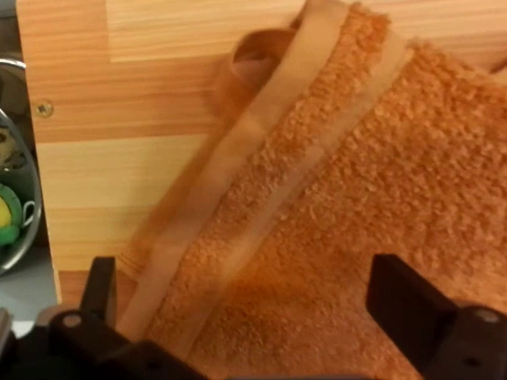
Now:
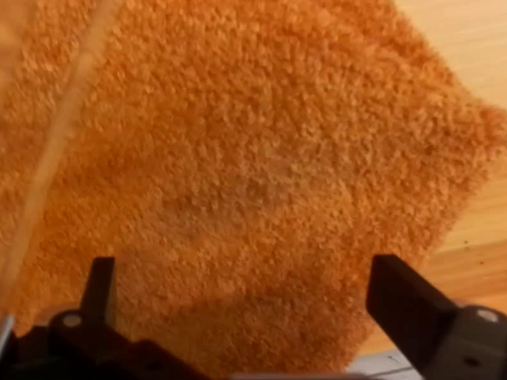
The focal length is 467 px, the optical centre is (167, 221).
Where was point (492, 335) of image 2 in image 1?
on the gripper
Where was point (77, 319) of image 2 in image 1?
on the gripper
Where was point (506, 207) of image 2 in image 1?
out of view
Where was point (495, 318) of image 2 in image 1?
on the gripper
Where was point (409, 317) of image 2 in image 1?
on the gripper
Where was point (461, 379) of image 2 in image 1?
on the gripper
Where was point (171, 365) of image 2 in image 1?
on the gripper
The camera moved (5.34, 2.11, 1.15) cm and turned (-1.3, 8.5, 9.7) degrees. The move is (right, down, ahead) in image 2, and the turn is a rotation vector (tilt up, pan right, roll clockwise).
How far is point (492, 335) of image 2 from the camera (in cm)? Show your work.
In image 1: it moves with the camera, so can't triangulate
Depth by eye ≈ 10.3 cm
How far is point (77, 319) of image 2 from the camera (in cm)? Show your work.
In image 1: it moves with the camera, so can't triangulate
Depth by eye ≈ 11.5 cm
